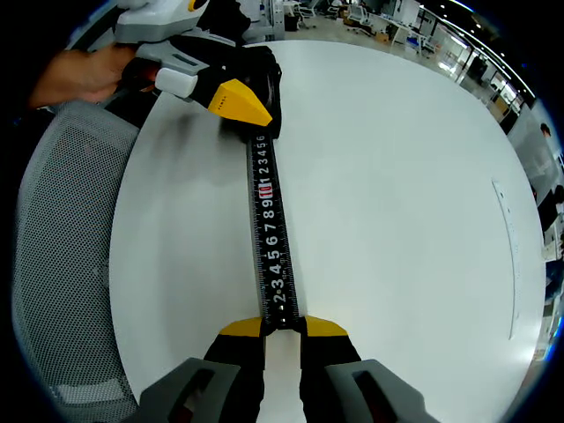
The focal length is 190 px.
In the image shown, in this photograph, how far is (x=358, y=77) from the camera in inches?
8.01

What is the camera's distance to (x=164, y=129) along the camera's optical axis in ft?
0.621

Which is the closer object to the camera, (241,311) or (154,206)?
(241,311)

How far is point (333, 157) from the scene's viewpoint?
0.161 meters

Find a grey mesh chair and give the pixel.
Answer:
[61,264]

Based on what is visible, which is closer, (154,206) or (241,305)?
(241,305)

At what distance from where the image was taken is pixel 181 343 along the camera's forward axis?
120mm

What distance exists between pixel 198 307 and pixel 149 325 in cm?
6.7

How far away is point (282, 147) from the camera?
0.166 m

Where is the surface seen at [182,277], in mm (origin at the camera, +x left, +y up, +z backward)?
(86, -44, -137)

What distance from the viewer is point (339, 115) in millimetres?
177

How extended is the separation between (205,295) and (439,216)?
22.9 cm

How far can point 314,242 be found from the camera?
0.140 meters

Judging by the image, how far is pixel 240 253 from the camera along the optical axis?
0.141 metres

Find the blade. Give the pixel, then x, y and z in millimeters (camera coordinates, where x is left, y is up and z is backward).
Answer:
(270, 229), at (9, -3, -122)

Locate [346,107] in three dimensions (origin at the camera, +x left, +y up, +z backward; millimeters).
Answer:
(-74, 138, -181)

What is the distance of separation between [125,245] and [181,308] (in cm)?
10.0

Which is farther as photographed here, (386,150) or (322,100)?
(322,100)

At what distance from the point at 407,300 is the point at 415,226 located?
0.220 ft
